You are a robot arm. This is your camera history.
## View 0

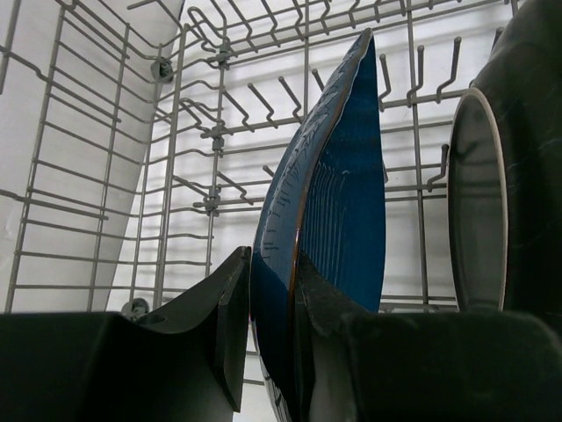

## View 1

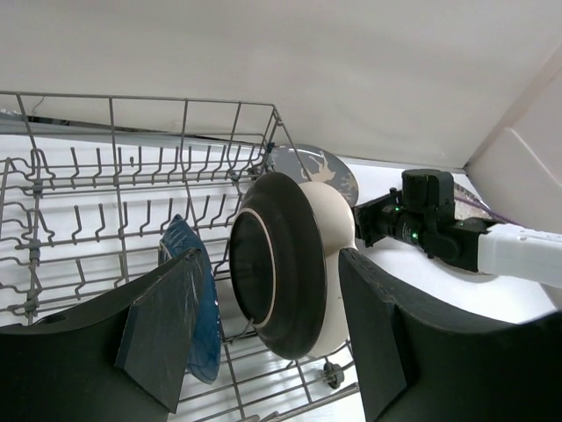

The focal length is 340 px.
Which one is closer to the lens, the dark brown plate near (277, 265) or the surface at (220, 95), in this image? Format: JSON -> {"value": "dark brown plate near (277, 265)"}
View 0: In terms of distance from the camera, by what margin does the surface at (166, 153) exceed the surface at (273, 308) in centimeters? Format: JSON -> {"value_cm": 32.4}
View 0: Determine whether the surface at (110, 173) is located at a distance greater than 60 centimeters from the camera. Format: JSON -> {"value": false}
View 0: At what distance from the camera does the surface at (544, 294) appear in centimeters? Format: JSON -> {"value_cm": 10.9}
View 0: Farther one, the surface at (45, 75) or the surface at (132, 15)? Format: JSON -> {"value": "surface at (132, 15)"}
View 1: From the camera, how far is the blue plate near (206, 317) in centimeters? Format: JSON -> {"value_cm": 33.9}
